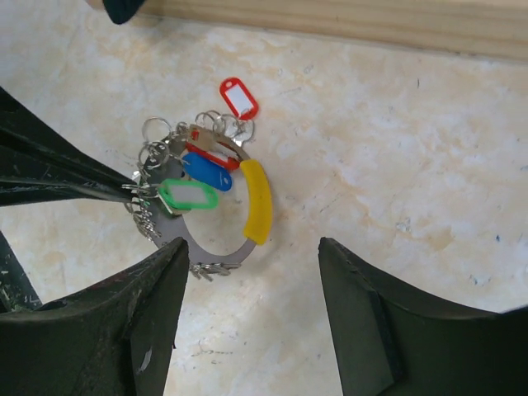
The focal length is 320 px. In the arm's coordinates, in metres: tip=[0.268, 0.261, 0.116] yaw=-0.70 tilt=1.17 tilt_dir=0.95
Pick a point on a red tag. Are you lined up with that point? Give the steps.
Red tag: pixel (235, 94)
Where the gripper would land if it went straight down: (281, 264)
Gap right in the picture ≈ -0.039 m
Gap up in the picture ≈ 0.150 m
Picture right, in the arm's axes = (cos(yaw), sin(yaw)) = (cos(-0.70), sin(-0.70)) = (0.765, -0.644)
Picture up, in the arm's axes = (-sin(yaw), cos(yaw)) = (0.644, 0.765)
Move = gap right × picture right + gap up × picture up = -0.039 × (0.765, -0.644) + 0.150 × (0.644, 0.765) = (0.067, 0.140) m
Goal = tip + move = (0.268, 0.261) + (0.067, 0.140) = (0.335, 0.401) m
Length of the move = √(0.067² + 0.140²) = 0.155 m
Lined up (within 0.02 m)? 0.155 ≥ 0.02, so no
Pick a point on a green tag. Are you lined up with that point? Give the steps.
Green tag: pixel (182, 194)
Where the gripper would land if it went straight down: (281, 264)
Gap right in the picture ≈ -0.058 m
Gap up in the picture ≈ 0.041 m
Picture right, in the arm's axes = (cos(yaw), sin(yaw)) = (cos(-0.70), sin(-0.70)) = (0.765, -0.644)
Picture up, in the arm's axes = (-sin(yaw), cos(yaw)) = (0.644, 0.765)
Move = gap right × picture right + gap up × picture up = -0.058 × (0.765, -0.644) + 0.041 × (0.644, 0.765) = (-0.018, 0.069) m
Goal = tip + move = (0.268, 0.261) + (-0.018, 0.069) = (0.250, 0.330) m
Length of the move = √((-0.018)² + 0.069²) = 0.071 m
Lined up (within 0.02 m)? 0.071 ≥ 0.02, so no
